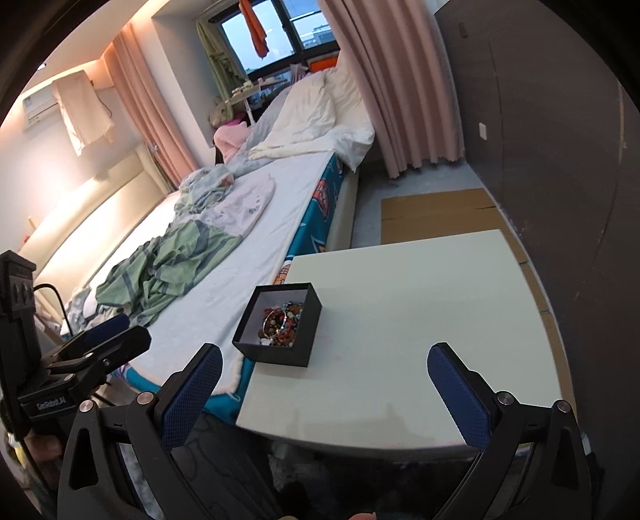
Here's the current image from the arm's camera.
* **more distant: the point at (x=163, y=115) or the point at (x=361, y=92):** The point at (x=163, y=115)
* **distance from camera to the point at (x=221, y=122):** 1.80 m
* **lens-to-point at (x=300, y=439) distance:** 0.26 m
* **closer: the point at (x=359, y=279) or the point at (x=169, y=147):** The point at (x=359, y=279)
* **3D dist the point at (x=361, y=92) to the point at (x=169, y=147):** 1.75 m
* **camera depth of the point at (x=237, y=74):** 1.69 m
